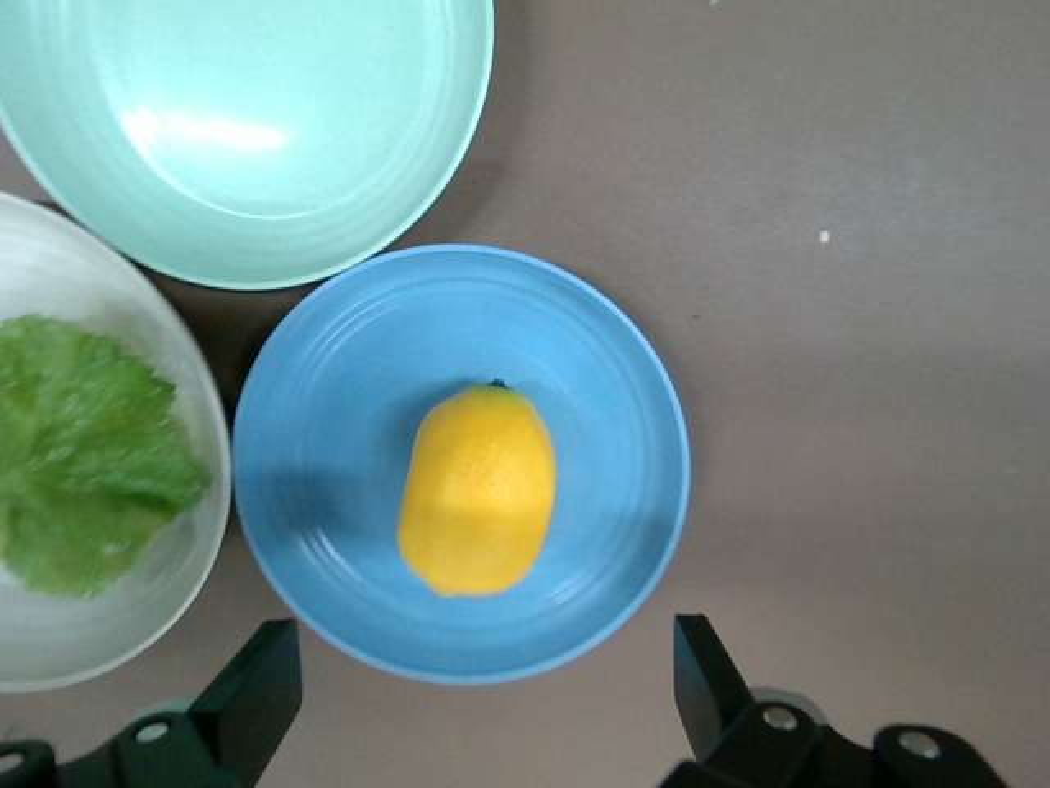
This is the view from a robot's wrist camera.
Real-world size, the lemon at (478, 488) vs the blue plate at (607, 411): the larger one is the blue plate.
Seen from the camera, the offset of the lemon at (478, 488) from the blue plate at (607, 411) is 5.3 cm to the left, 2.8 cm down and 3.8 cm back.
